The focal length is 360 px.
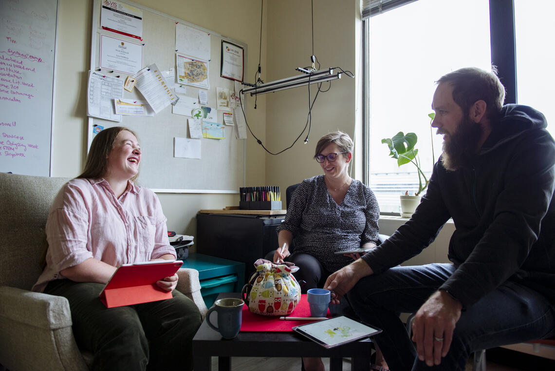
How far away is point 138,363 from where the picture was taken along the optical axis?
108 cm

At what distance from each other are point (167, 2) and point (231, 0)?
0.59 meters

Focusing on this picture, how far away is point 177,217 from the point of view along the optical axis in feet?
8.09

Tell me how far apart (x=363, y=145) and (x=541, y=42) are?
1143 mm

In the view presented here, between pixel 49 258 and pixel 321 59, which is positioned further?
pixel 321 59

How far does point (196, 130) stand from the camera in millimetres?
2551

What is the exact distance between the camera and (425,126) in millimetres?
2312

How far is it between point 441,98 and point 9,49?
1.97 metres

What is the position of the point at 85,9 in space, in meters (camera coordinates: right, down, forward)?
(-1.09, -1.00, 2.06)

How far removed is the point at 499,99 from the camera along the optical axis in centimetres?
118

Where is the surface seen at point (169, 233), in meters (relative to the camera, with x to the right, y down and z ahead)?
(-0.65, 0.29, 2.18)

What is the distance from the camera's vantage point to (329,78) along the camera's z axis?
2.33 metres

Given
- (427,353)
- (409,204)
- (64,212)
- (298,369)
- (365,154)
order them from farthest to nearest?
(365,154) → (409,204) → (298,369) → (64,212) → (427,353)

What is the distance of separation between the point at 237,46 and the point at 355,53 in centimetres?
93

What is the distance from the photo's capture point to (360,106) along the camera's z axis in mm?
2602

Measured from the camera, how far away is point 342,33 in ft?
8.56

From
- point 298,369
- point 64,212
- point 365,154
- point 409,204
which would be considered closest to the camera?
point 64,212

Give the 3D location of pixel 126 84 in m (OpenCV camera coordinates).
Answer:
(-0.91, -0.61, 2.19)

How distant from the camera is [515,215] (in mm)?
928

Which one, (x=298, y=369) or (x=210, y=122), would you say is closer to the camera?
(x=298, y=369)

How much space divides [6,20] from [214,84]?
4.12 feet

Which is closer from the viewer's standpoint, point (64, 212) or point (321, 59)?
point (64, 212)

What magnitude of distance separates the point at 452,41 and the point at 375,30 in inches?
22.9
